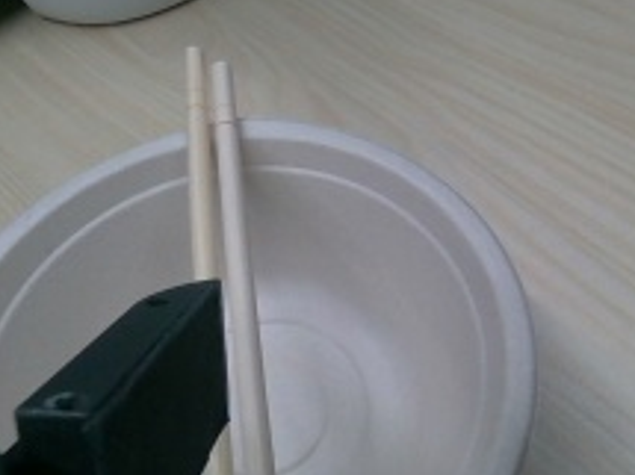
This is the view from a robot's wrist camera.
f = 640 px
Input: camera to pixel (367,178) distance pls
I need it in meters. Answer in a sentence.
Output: In camera coordinates, pixel (367,178) has a depth of 0.170 meters.
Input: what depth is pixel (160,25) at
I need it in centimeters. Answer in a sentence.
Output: From where the picture was taken, pixel (160,25) is about 27.9 centimeters away.
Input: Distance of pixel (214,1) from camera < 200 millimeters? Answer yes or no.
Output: No.
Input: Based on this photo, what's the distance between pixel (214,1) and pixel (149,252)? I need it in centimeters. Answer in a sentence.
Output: A straight line from pixel (214,1) to pixel (149,252) would be 14.8 centimeters long.
